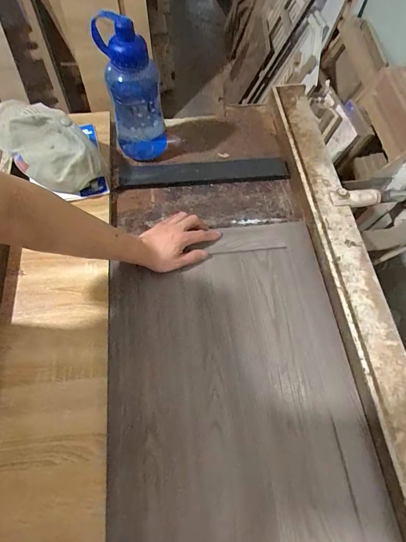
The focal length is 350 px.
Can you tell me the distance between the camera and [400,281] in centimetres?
116.0

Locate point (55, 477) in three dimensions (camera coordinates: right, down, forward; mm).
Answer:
(-202, 284, 481)

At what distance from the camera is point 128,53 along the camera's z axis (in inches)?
22.04

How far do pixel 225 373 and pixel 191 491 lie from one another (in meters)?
0.169

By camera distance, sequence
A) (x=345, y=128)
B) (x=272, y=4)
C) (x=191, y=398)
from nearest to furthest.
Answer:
(x=191, y=398), (x=345, y=128), (x=272, y=4)

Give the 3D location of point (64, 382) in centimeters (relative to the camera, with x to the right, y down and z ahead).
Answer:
(-21.2, 17.0, 53.6)

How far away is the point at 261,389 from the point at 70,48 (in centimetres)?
149.9

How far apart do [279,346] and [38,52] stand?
146.6 cm

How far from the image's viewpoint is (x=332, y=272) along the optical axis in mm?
609

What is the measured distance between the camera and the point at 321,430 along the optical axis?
0.515 m

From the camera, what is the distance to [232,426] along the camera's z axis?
52.8cm

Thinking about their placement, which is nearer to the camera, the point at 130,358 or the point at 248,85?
the point at 130,358

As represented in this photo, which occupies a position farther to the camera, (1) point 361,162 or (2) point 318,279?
(1) point 361,162

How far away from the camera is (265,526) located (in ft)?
1.549

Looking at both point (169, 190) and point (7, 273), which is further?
point (169, 190)

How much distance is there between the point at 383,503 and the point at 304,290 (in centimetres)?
32.0

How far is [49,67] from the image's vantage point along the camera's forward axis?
4.578ft

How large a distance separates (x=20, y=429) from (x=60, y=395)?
67 millimetres

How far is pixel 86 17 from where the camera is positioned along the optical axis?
3.953ft

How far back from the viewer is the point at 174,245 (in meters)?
0.606

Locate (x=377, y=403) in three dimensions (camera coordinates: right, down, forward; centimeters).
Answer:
(25.6, 19.3, 51.1)

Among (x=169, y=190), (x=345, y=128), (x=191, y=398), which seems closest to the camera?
(x=191, y=398)

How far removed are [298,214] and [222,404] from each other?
40.2cm
